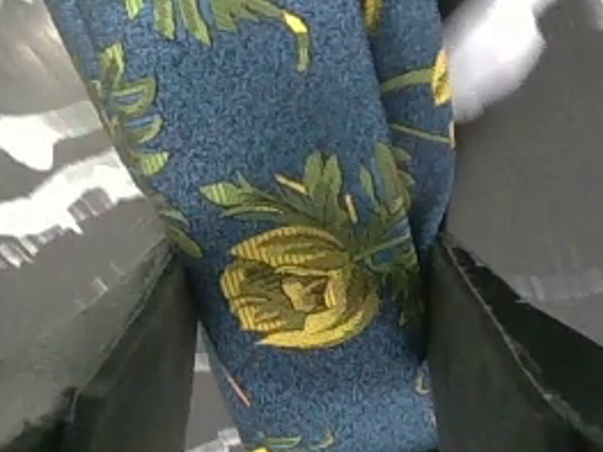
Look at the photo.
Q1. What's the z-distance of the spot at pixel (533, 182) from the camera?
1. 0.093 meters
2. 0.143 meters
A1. 2

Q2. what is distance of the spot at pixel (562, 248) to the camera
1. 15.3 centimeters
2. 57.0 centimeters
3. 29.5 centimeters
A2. 1

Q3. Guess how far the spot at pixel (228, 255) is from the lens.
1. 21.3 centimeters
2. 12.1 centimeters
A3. 2

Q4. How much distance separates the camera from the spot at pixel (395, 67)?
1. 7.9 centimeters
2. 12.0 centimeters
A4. 2

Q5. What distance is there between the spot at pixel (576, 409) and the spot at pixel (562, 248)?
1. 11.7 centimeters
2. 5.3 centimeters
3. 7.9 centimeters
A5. 3

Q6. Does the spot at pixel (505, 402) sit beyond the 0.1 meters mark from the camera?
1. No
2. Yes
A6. 1

